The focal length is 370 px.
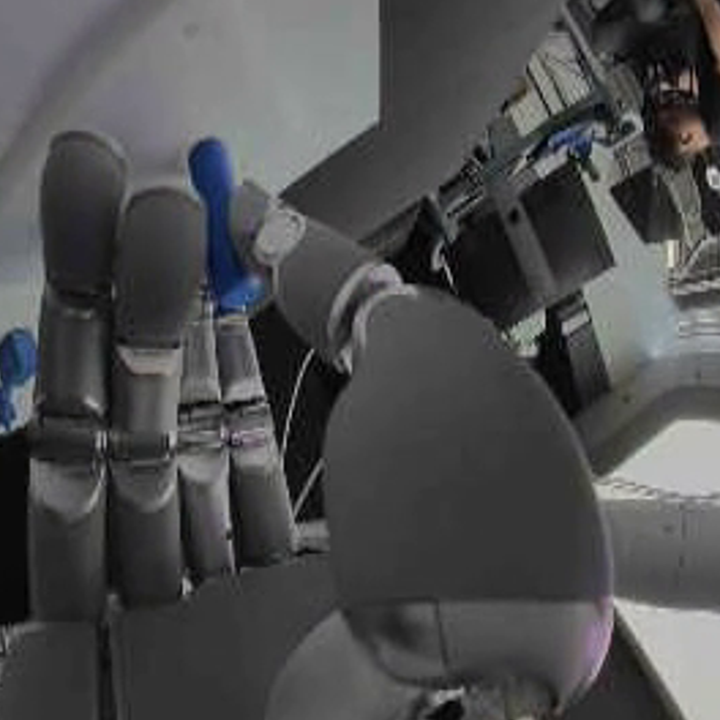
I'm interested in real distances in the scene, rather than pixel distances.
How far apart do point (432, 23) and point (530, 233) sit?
102.0cm

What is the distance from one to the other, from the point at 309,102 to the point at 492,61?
0.16m

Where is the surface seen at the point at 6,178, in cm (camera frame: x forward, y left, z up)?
(6.3, 9.3, 4.0)

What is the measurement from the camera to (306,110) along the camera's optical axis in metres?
0.15

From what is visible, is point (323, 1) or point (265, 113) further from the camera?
point (265, 113)

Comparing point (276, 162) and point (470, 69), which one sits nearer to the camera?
point (276, 162)

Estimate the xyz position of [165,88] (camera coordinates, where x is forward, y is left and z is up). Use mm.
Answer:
(83, 54, 63)

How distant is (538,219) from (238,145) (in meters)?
1.10

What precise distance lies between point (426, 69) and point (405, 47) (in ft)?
0.12

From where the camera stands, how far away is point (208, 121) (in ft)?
0.36

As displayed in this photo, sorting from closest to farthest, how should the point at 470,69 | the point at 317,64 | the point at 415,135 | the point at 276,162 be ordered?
1. the point at 317,64
2. the point at 276,162
3. the point at 470,69
4. the point at 415,135

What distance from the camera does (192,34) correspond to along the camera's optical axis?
2.93 inches

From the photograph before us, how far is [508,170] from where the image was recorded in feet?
3.33

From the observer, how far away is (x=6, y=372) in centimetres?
11.3

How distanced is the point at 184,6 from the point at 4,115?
49 millimetres

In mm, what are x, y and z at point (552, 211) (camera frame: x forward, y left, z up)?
(999, -586, 347)

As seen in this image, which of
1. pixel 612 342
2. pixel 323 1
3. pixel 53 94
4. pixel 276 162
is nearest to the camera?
pixel 53 94

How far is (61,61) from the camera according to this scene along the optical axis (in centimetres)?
5.2

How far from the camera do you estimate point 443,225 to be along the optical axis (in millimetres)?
1059

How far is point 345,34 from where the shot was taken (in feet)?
0.38

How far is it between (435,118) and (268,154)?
168 millimetres

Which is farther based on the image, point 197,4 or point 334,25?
point 334,25

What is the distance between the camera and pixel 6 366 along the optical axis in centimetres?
11.3
